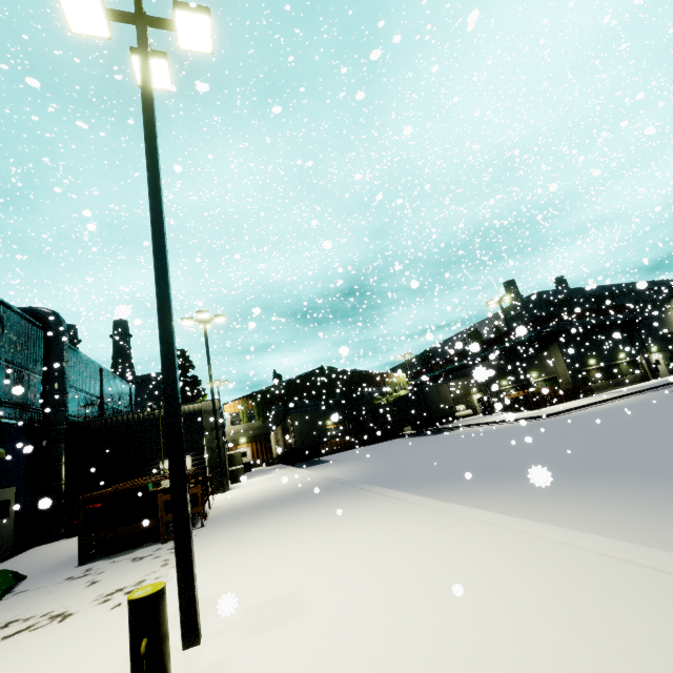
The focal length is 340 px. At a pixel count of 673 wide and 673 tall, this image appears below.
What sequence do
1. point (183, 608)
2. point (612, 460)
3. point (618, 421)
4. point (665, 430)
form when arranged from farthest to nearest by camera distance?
point (618, 421)
point (665, 430)
point (612, 460)
point (183, 608)

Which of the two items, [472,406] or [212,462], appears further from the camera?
[472,406]

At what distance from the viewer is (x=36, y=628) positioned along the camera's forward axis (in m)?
5.48

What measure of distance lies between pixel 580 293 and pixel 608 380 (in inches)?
364

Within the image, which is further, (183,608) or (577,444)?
(577,444)

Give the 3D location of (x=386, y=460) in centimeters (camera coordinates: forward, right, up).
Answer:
(1872, 278, -687)

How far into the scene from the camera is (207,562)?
645cm

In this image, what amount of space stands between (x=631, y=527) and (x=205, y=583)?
6376 mm

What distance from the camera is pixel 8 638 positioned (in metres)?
5.30

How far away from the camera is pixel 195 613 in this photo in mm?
3686

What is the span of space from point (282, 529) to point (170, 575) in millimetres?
2342

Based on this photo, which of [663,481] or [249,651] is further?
[663,481]

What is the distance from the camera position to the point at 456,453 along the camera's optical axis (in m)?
15.3

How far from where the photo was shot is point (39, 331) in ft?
56.9

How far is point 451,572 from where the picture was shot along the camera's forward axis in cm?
398

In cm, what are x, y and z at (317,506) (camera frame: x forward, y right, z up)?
(930, -54, -470)

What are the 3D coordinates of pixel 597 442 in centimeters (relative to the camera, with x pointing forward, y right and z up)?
(1102, 856, -346)

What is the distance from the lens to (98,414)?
952 inches

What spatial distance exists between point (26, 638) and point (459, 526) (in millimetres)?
6896

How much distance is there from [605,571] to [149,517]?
11162 millimetres

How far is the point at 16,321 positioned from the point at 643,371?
50.9 meters

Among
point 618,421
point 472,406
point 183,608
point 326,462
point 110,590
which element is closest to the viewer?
point 183,608

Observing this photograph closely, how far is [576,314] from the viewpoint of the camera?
1377 inches
